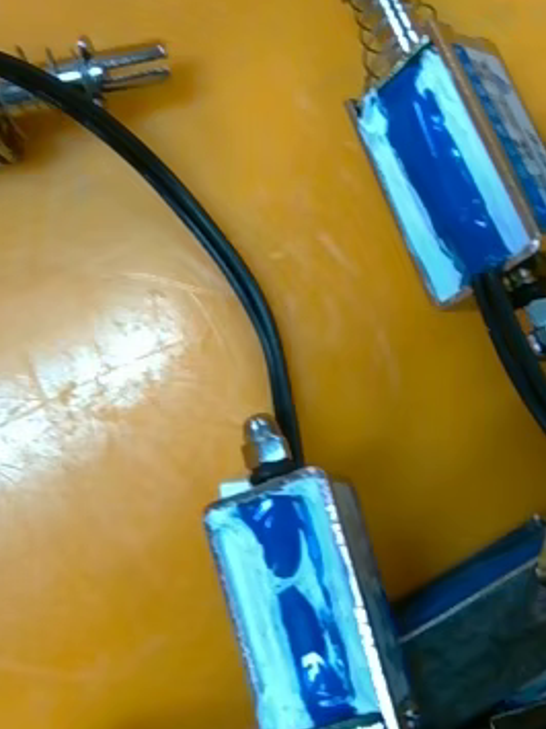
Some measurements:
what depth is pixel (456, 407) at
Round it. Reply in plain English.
Close to 11 cm.
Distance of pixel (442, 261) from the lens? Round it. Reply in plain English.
Depth: 9 cm.
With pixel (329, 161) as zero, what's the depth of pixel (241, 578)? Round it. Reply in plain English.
Looks like -2 cm.
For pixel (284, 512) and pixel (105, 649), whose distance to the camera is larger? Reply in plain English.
pixel (105, 649)
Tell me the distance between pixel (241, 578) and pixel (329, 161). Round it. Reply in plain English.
Approximately 6 cm.
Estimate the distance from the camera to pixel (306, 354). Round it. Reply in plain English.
Somewhere near 11 cm.
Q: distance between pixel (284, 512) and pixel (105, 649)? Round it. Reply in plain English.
It's about 4 cm.
